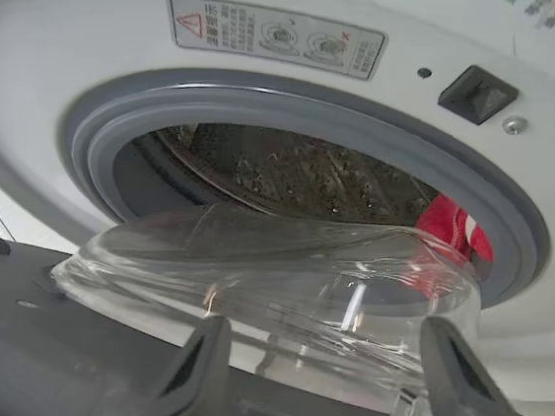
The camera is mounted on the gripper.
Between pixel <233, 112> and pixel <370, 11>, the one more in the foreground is pixel <370, 11>.
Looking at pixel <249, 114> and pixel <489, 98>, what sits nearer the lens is pixel <489, 98>.
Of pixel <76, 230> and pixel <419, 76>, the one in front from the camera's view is pixel <419, 76>.
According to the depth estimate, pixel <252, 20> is 0.182 m from the camera.
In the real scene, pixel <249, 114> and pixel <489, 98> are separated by 0.104 m, point to point.
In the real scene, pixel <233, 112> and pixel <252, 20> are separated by 0.054 m, point to point.
